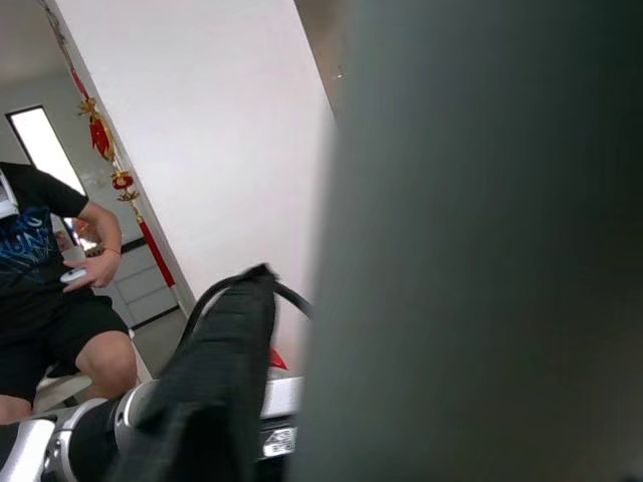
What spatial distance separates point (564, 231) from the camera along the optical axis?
0.08 metres

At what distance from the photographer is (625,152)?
2.92 inches

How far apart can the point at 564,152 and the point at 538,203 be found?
0.01 m

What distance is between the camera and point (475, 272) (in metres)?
0.08

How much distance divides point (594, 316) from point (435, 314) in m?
0.03

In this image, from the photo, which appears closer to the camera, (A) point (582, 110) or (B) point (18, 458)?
(A) point (582, 110)

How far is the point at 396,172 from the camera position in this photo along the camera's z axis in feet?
0.30

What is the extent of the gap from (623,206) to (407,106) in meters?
0.05

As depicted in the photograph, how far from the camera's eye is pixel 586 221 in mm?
77

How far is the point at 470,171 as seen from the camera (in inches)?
3.25

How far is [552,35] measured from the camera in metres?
0.08

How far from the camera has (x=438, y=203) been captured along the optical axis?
0.09 m

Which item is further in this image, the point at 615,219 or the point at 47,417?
the point at 47,417

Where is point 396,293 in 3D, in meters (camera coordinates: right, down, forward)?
(0.017, 0.013, 0.092)

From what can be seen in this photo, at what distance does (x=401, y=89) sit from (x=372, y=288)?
0.05 m

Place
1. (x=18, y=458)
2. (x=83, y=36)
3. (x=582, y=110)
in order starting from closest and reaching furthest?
(x=582, y=110) → (x=18, y=458) → (x=83, y=36)

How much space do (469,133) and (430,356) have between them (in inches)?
1.88

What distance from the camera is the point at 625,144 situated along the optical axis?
74 mm

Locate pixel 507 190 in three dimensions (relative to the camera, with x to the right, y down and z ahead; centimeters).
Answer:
(3.7, -0.9, 8.0)

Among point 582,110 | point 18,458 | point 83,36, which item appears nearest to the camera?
point 582,110

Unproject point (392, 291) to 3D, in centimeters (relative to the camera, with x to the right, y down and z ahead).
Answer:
(1.6, 1.2, 9.3)

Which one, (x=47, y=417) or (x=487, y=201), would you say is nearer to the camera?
(x=487, y=201)
